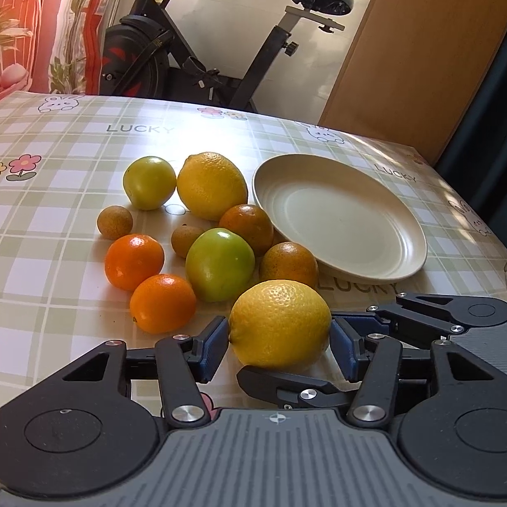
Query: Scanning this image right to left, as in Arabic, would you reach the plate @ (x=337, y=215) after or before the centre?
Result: Before
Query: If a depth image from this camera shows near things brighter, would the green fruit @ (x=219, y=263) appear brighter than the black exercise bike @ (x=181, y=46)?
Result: Yes
